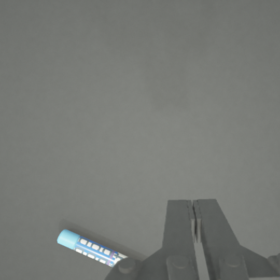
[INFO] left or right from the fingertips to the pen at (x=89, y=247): left
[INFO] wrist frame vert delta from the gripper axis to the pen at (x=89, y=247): down 4.8 centimeters
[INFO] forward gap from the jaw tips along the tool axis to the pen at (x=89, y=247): 3.8 centimeters
